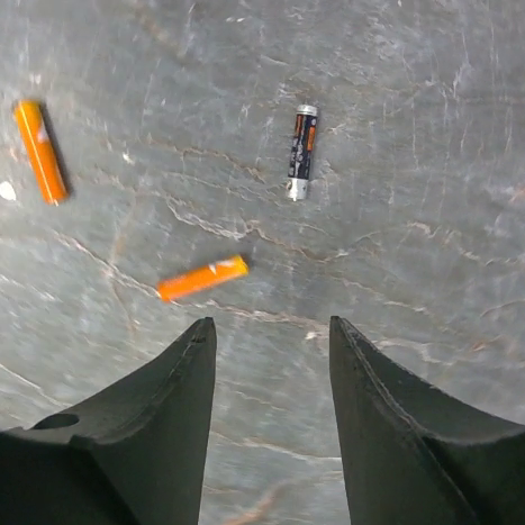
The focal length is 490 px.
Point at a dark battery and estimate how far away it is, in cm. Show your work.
Location: (307, 112)
Opposite edges: (295, 199), (308, 106)
Apparent size = sqrt((308 - 295)^2 + (199 - 106)^2) = 94 px
Actual size ≈ 4.2 cm
Depth = focal length * actual size / apparent size = 490 * 4.2 / 94 = 21.9 cm
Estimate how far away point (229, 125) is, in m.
0.221
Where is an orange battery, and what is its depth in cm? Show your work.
Location: (231, 269)
Opposite edges: (159, 293), (245, 263)
Apparent size = sqrt((245 - 159)^2 + (293 - 263)^2) = 91 px
Actual size ≈ 4.4 cm
Depth = focal length * actual size / apparent size = 490 * 4.4 / 91 = 23.7 cm
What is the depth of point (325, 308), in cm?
24.9
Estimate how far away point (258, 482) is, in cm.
26.7
